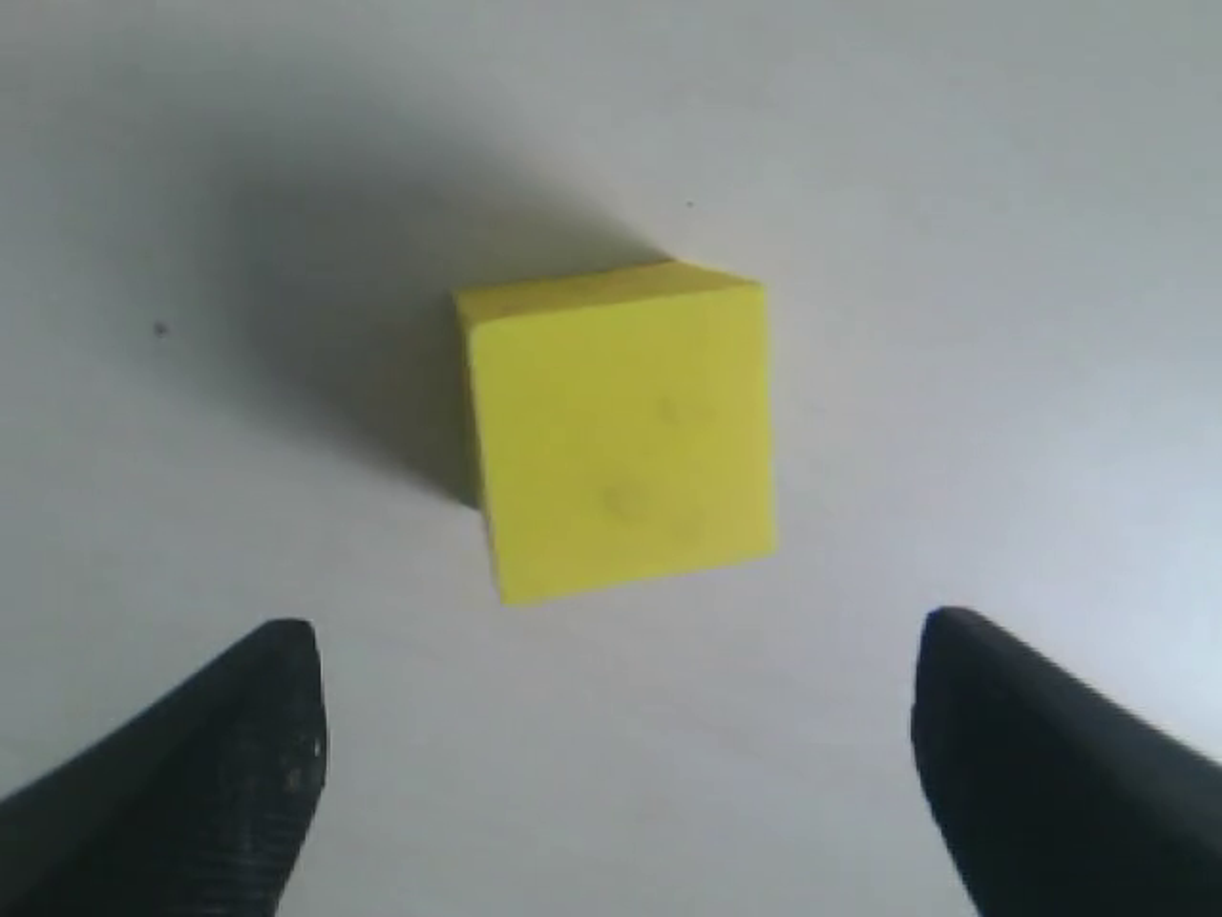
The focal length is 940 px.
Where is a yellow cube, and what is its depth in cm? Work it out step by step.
Location: (621, 381)
Edges: (477, 448), (768, 408)
Apparent span = √((768 - 477)² + (448 - 408)²) = 294 px
Actual span ≈ 6.1 cm
Depth = focal length × actual span / apparent span = 940 × 6.1 / 294 = 19.5 cm
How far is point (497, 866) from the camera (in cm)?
27.9
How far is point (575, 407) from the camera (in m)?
0.188
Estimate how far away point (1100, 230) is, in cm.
27.2
